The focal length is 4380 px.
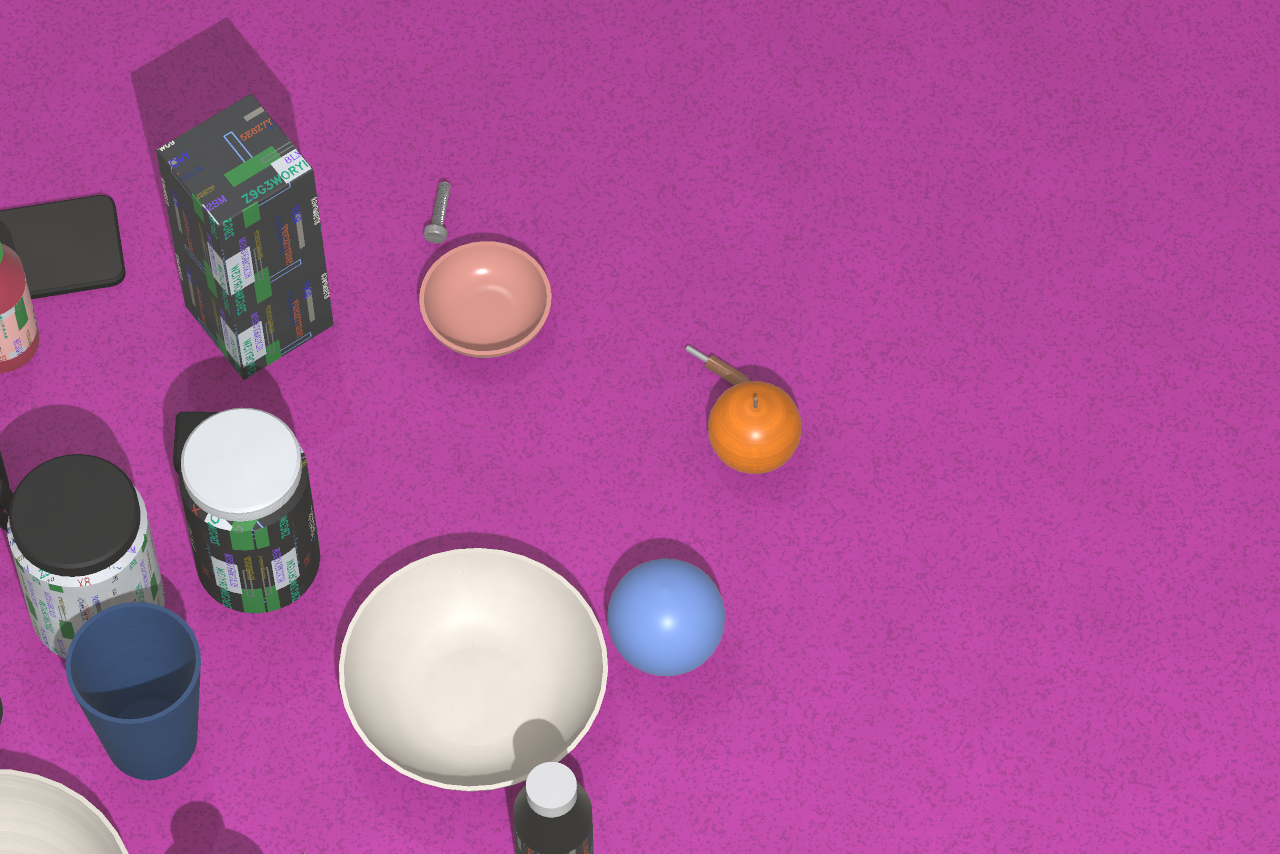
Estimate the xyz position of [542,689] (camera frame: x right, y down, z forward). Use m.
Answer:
(-0.061, 0.164, 2.732)

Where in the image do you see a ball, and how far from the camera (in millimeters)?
(666, 617), 2684 millimeters

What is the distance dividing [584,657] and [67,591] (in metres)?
0.323

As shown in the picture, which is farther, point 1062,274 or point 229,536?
point 1062,274

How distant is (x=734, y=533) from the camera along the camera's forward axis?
2.790 meters

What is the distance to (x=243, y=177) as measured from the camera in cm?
269.4

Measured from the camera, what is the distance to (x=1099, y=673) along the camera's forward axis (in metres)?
2.741

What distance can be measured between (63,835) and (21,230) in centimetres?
44.8

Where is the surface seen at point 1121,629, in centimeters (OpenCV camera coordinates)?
(30.3, 12.8, 275.6)

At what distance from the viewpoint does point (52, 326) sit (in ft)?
9.403

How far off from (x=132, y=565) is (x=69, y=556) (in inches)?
1.73

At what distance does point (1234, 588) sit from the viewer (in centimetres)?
277.0

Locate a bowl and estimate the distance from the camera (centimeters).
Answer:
(473, 669), 274.0 centimeters

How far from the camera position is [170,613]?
2.643 meters

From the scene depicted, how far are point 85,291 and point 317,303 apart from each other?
16.4cm

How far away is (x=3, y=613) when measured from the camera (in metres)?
2.765

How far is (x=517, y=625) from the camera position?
9.016ft

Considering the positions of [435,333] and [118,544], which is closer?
[118,544]
